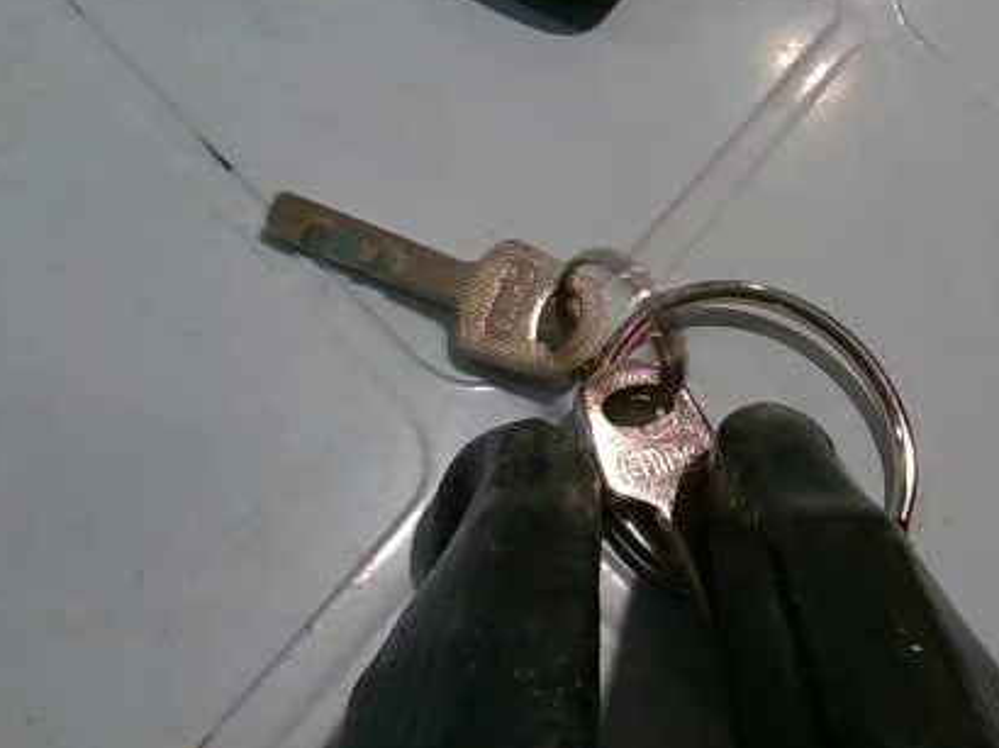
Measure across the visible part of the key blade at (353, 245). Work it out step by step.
True size ≈ 2.4 cm
Edge pixels: (270, 212), (462, 290)
Size in the image = √((462 − 270)² + (290 − 212)²) = 207 px
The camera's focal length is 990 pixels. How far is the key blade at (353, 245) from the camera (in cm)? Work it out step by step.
Depth = focal length × true size / size in the image = 990 × 2.4 / 207 = 11.5 cm
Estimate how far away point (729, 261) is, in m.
0.130
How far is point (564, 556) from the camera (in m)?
0.083
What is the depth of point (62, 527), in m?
0.097
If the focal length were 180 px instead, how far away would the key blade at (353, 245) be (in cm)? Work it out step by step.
Depth = focal length × true size / size in the image = 180 × 2.4 / 207 = 2.1 cm
